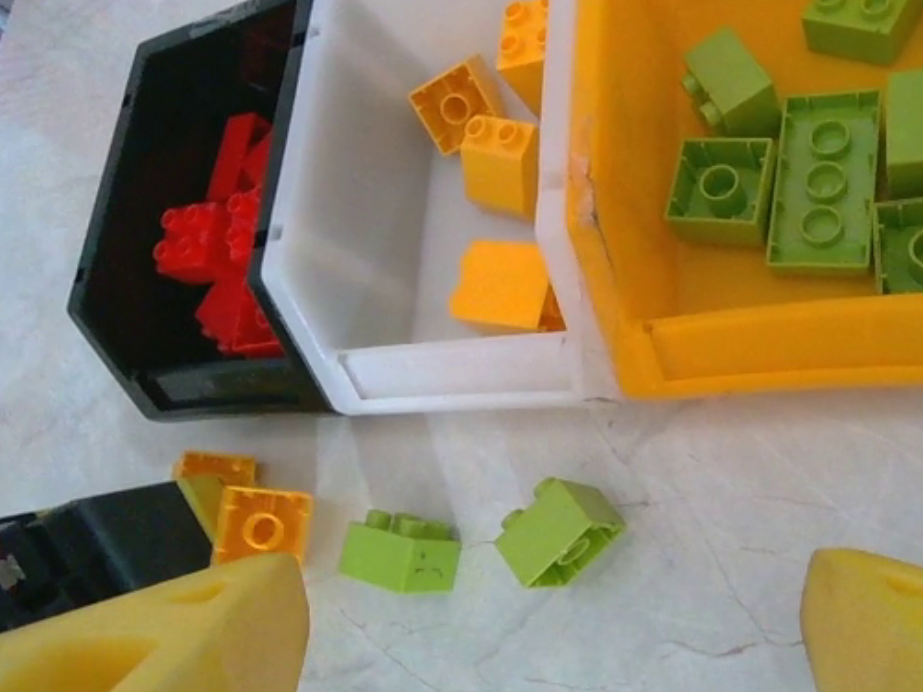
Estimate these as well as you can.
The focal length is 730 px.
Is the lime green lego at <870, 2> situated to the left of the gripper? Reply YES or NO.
NO
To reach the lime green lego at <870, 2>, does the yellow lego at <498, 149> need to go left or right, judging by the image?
right
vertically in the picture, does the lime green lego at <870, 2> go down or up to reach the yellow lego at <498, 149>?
down
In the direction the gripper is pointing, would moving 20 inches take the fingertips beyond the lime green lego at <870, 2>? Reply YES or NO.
YES
